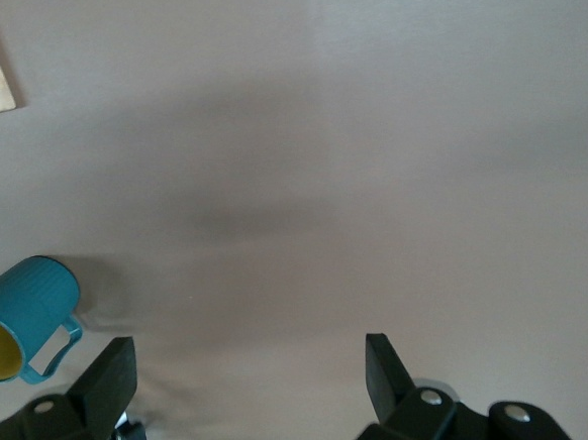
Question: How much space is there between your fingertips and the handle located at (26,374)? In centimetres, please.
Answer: roughly 33.7 centimetres

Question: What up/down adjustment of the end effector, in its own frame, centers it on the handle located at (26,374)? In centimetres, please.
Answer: 13.6 centimetres down

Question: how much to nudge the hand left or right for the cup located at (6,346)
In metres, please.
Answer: 0.255 metres to the left

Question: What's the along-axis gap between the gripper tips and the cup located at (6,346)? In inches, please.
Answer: roughly 8.2 inches

